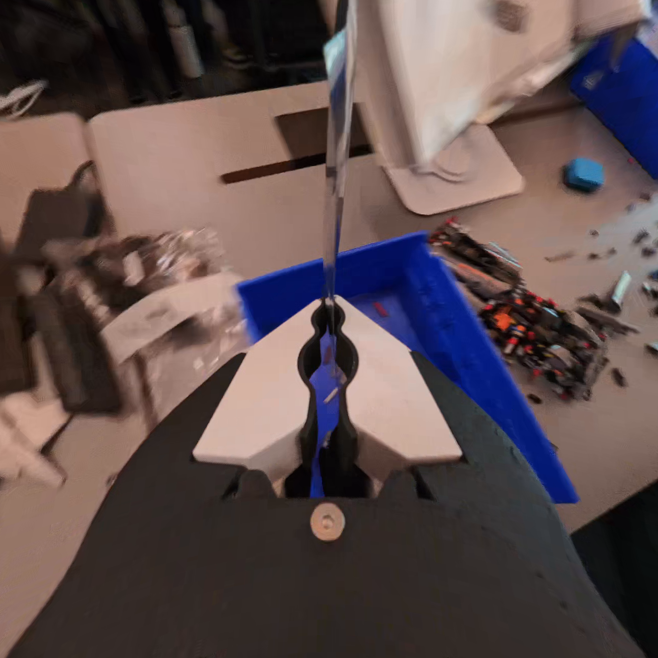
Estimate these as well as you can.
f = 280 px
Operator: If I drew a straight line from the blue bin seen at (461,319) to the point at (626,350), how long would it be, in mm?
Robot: around 317 mm
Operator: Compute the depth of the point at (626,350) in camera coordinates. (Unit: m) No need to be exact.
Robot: around 0.40 m
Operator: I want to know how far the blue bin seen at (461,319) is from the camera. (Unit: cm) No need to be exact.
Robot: around 29 cm
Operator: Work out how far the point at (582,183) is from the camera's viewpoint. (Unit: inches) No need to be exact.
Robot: around 19 in
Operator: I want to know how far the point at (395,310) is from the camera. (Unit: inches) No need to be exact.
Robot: around 15 in
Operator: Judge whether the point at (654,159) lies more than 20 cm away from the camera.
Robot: yes
